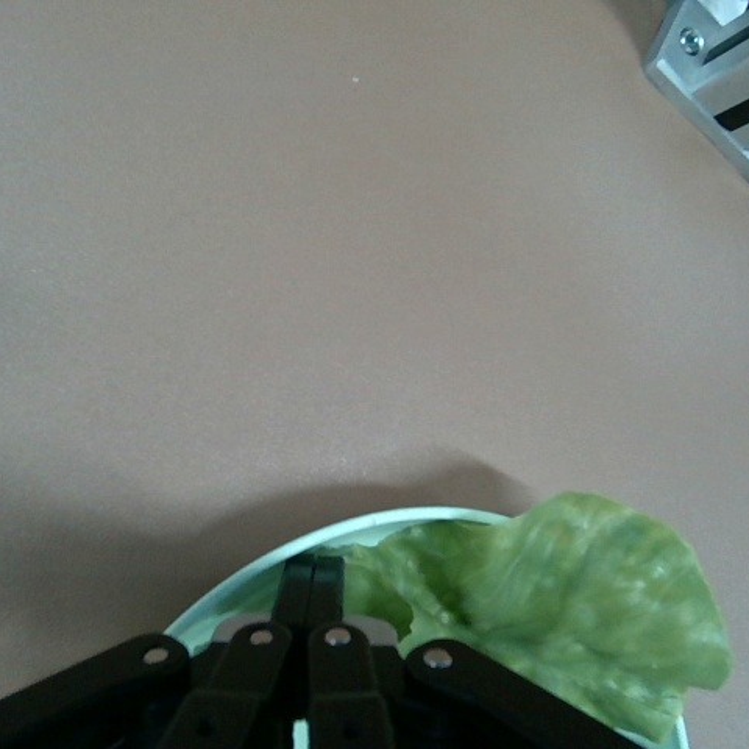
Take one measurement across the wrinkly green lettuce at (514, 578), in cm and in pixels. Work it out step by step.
Real size: about 9.2 cm
Opposite edges: (394, 535), (730, 656)
Size in pixels = sqrt((730 - 394)^2 + (656 - 535)^2) = 357 px
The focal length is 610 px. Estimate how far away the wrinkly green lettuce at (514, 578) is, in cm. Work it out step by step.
Distance = focal length * real size / size in pixels = 610 * 9.2 / 357 = 15.7 cm
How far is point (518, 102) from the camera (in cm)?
21.7
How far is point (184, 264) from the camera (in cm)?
17.1
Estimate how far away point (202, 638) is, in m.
0.156
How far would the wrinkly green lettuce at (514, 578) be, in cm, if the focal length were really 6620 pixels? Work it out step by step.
Distance = focal length * real size / size in pixels = 6620 * 9.2 / 357 = 170.6 cm
